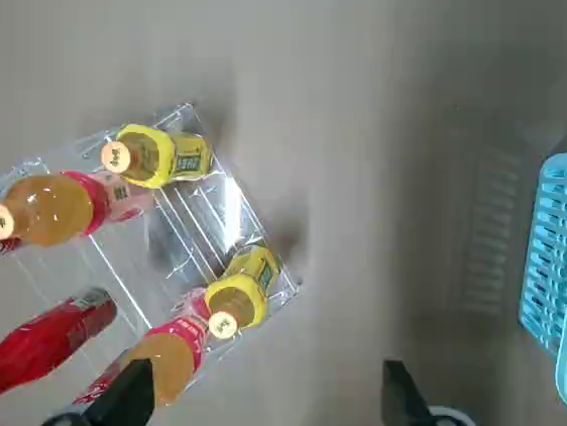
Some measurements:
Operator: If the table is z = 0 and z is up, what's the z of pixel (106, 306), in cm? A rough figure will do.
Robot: Around 16 cm.
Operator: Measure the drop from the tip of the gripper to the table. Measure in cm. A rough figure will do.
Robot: Around 42 cm.
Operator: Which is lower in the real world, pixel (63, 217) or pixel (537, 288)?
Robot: Pixel (537, 288).
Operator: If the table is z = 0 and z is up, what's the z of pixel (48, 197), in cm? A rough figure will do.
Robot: Around 25 cm.
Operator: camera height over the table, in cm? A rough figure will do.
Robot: Around 57 cm.
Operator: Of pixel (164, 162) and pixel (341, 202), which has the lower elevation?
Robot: Pixel (341, 202).
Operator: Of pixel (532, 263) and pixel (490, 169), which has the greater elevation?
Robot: Pixel (532, 263).
